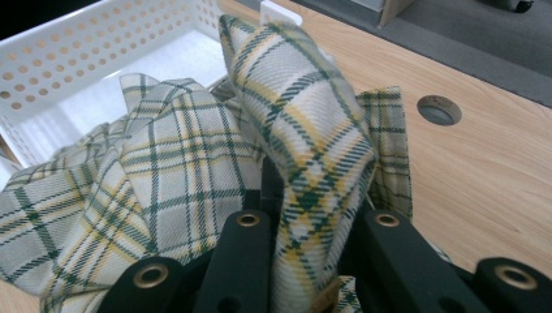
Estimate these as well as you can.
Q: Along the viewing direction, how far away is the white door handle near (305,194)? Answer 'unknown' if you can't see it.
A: unknown
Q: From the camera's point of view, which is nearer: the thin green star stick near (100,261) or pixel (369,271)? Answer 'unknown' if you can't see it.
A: unknown
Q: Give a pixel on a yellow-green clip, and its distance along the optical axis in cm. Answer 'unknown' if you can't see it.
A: unknown
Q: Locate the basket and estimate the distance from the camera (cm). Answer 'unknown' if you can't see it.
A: (83,52), 33.7 cm
